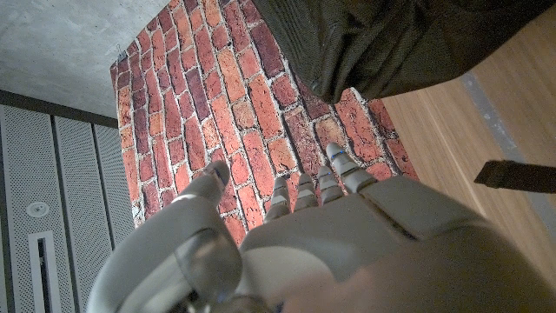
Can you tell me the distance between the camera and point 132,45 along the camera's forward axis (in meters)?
0.870

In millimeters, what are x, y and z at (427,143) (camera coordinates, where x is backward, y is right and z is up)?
(-340, 271, 30)

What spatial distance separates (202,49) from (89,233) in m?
1.165

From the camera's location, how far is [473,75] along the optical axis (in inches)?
7.97

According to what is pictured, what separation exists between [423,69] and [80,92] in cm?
168.5

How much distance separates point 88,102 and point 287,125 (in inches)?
57.99

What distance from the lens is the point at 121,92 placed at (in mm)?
822

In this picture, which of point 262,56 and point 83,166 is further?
point 83,166

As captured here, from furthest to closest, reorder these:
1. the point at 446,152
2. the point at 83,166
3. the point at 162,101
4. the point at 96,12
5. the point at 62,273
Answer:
the point at 83,166 > the point at 62,273 > the point at 96,12 > the point at 162,101 > the point at 446,152

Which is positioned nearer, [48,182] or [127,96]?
[127,96]

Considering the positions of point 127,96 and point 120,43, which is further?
point 120,43

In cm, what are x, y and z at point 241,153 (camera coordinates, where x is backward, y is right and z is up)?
(-58.2, -9.8, 2.3)

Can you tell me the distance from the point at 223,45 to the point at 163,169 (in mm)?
446

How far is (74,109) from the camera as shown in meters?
1.266

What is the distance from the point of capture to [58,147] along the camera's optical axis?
112.7 cm

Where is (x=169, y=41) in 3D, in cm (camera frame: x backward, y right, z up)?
(-78.2, -42.0, 44.7)

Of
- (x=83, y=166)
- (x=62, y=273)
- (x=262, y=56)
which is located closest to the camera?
(x=262, y=56)

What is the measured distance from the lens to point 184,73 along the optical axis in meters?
0.715

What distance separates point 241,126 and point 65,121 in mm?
1359

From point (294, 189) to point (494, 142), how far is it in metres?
0.359

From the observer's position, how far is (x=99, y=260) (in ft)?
3.596

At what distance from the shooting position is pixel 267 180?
0.539m

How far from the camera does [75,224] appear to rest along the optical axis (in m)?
1.066
